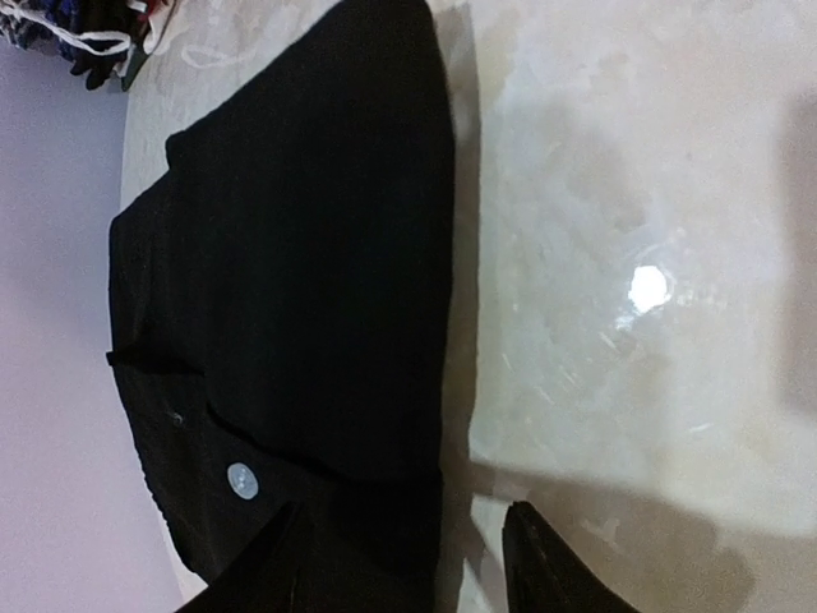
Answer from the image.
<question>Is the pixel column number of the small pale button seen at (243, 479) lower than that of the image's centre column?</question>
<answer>yes</answer>
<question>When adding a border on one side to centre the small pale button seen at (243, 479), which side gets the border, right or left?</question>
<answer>left</answer>
